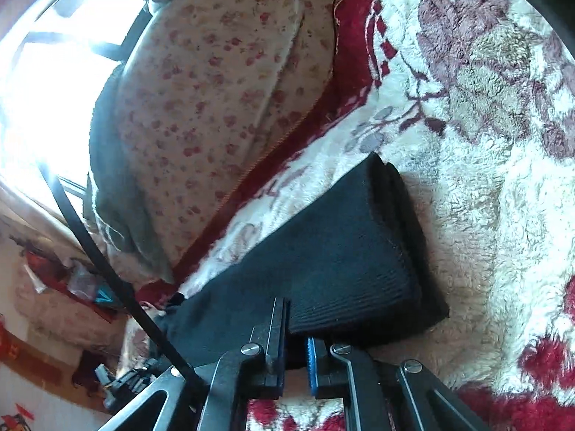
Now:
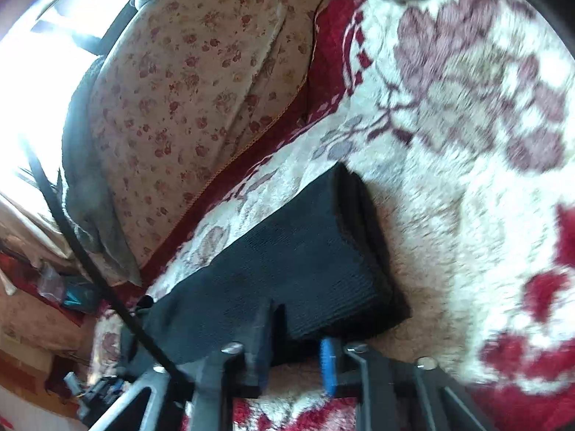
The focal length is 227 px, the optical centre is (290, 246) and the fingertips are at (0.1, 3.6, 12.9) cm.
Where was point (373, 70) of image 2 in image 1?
[399, 60]
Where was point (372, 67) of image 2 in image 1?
[397, 57]
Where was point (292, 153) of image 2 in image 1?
[323, 148]
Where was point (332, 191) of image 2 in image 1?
[365, 181]
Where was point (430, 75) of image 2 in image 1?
[457, 60]
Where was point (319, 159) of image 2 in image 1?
[351, 152]
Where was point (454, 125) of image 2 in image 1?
[487, 111]
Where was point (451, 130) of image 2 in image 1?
[485, 117]
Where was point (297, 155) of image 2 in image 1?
[328, 149]
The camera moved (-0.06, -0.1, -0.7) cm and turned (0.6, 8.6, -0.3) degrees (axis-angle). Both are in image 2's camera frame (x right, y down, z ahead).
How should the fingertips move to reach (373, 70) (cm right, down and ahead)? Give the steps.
Match in image 1: (399, 60)
Lens distortion: too large to triangulate
Estimated depth: about 18.6 cm
Right of the camera: about 9.4 cm
Down from the camera: about -20.0 cm
Offset = (right, down, depth) - fingertips = (9.4, -20.0, 18.6) - (0.1, 3.6, 12.9) = (9.3, -23.6, 5.7) cm
Between the fingers? no
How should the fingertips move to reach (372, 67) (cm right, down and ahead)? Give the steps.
Match in image 1: (397, 57)
Lens distortion: too large to triangulate
Estimated depth: about 18.5 cm
Right of the camera: about 9.2 cm
Down from the camera: about -20.3 cm
Offset = (right, down, depth) - fingertips = (9.2, -20.3, 18.5) - (0.1, 3.6, 12.9) = (9.1, -23.9, 5.6) cm
Between the fingers? no
